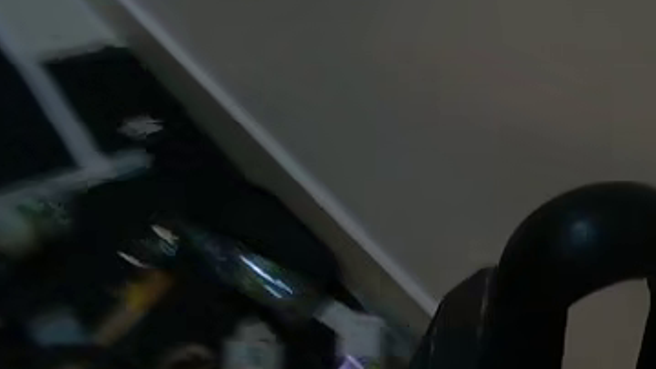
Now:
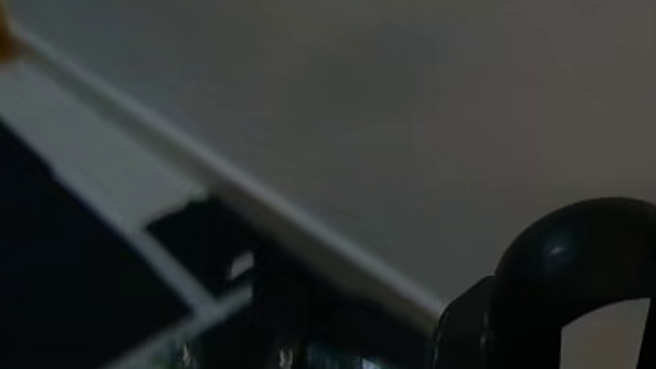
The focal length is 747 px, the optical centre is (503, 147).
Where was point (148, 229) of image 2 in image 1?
[47, 65]
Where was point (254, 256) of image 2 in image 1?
[162, 123]
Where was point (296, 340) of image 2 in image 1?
[184, 218]
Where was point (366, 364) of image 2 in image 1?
[257, 259]
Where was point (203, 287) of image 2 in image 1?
[94, 141]
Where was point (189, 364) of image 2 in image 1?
[59, 218]
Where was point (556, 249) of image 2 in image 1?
on the gripper
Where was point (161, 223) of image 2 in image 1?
[63, 63]
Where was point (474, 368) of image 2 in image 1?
on the gripper
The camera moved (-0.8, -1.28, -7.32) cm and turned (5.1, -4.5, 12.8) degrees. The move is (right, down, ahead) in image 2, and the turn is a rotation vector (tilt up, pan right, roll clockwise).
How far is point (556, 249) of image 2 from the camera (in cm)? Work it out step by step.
In image 1: it moves with the camera, so can't triangulate
Depth ≈ 7.8 cm
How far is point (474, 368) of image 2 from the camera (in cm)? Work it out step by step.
In image 1: it moves with the camera, so can't triangulate
Depth ≈ 7.2 cm
